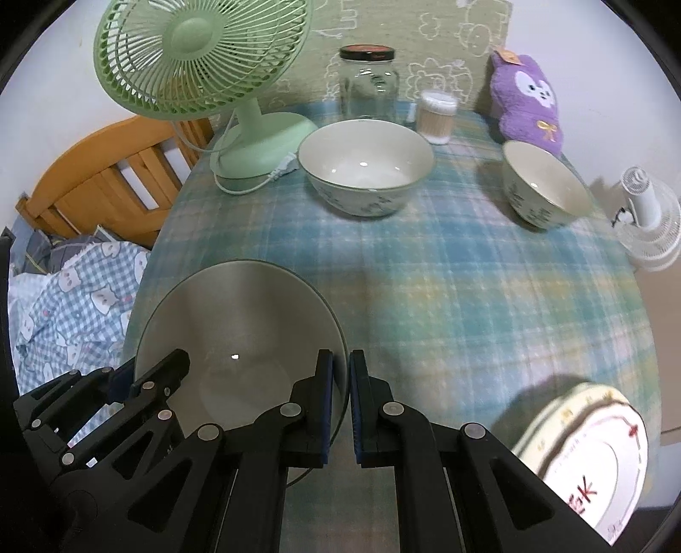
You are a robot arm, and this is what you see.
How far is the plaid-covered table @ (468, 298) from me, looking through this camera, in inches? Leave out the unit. 8.5
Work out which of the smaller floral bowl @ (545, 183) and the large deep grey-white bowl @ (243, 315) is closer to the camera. large deep grey-white bowl
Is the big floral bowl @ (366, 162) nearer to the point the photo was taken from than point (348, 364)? Nope
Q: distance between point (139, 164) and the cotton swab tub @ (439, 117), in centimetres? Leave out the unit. 61.3
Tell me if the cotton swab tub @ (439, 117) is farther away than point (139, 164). Nope
